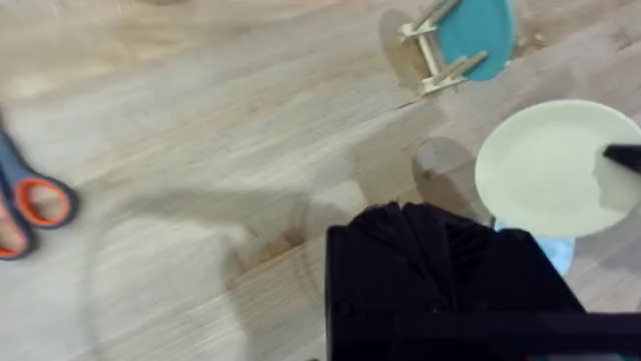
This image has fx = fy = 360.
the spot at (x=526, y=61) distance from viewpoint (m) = 0.480
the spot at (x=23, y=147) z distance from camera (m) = 0.324
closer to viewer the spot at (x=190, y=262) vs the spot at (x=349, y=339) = spot at (x=349, y=339)
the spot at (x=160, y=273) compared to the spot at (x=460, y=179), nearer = spot at (x=160, y=273)
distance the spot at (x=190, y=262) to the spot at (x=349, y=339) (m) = 0.266
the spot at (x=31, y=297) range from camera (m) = 0.313
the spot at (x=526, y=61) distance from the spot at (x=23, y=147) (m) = 0.573
